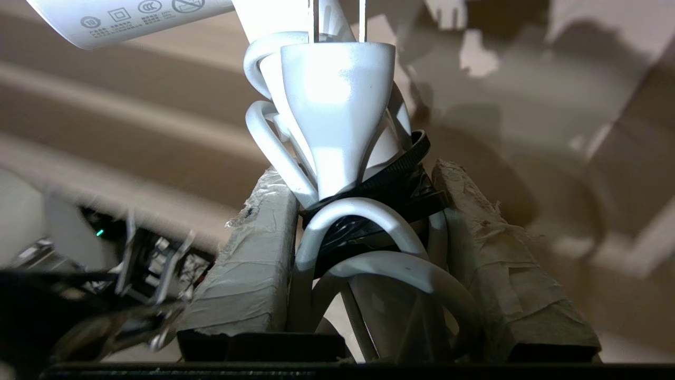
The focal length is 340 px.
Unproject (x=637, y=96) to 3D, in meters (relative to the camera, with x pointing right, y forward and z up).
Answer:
(0.394, 0.444, 0.127)

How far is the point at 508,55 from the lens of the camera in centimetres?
47.4

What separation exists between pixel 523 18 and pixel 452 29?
0.09 meters

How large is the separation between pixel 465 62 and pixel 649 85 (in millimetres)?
230

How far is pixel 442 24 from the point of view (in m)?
0.48

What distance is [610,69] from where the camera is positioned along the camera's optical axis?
0.45 m

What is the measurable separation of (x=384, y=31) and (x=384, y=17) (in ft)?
0.06

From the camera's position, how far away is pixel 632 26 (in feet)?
1.37

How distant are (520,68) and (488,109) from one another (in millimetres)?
68

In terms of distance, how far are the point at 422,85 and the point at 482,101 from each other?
0.305 ft

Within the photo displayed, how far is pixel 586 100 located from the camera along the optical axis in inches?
18.41

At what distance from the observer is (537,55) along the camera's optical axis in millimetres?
463

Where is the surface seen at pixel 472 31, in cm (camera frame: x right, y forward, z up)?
(18.7, 47.6, 22.7)

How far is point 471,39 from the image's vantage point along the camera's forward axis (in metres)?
0.48

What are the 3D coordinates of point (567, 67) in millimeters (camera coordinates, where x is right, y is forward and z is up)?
(311, 459, 171)

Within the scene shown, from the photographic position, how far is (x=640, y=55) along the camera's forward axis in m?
0.43

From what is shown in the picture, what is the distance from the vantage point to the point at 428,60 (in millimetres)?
500

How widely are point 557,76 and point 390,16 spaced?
251 mm
